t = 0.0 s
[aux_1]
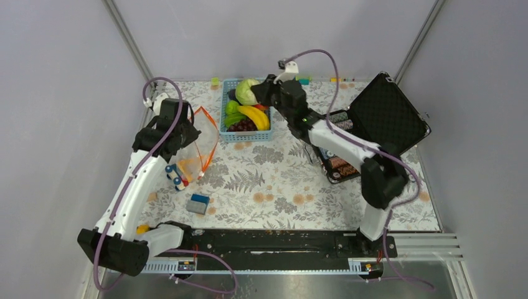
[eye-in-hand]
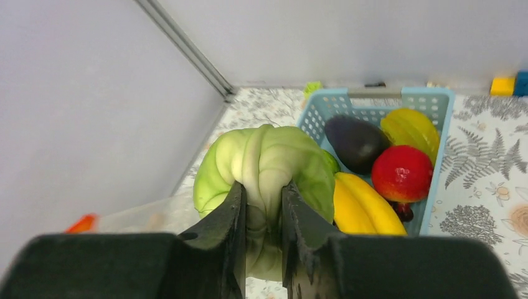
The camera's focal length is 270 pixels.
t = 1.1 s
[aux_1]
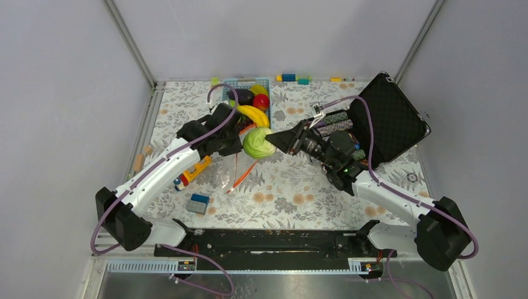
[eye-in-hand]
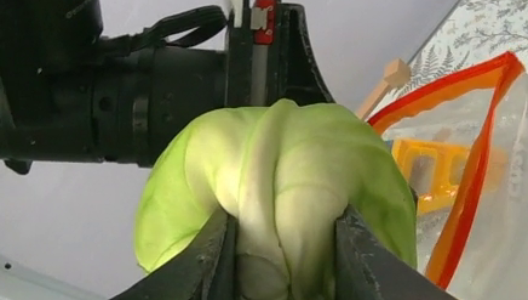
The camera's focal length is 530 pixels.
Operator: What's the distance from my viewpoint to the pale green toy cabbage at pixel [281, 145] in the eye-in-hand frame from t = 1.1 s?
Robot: 5.5 inches
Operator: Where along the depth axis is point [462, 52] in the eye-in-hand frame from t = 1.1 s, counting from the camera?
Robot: 24.6 inches
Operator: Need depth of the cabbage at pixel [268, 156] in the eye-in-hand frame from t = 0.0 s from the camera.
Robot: 5.4 inches
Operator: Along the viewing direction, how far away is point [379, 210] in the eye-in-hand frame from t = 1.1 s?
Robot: 5.6 inches
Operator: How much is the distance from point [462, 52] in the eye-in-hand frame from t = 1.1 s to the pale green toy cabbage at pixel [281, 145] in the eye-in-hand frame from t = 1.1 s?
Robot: 21.7 inches
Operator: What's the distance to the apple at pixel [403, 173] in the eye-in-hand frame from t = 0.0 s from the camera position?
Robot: 12.5 inches
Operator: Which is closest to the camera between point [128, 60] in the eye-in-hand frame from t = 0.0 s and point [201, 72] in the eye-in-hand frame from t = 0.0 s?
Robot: Point [128, 60] in the eye-in-hand frame from t = 0.0 s
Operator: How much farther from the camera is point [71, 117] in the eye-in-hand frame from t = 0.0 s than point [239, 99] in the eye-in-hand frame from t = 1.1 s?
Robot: 11.9 inches
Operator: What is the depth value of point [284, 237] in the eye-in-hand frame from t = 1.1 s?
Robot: 5.0 inches
